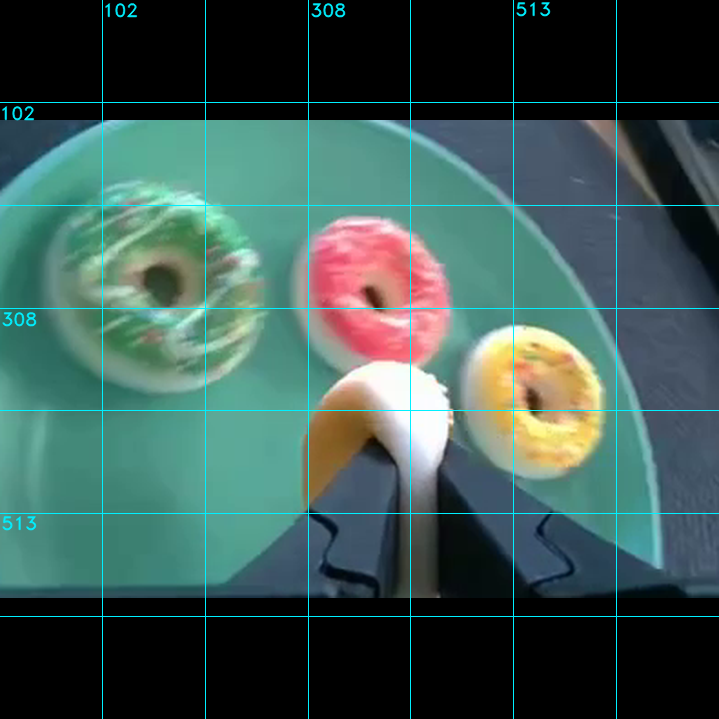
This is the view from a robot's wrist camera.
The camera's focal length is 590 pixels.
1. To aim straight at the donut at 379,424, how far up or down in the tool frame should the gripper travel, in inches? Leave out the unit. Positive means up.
0.4
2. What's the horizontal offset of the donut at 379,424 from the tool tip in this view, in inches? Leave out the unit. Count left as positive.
0.3
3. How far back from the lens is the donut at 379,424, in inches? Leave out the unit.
3.9
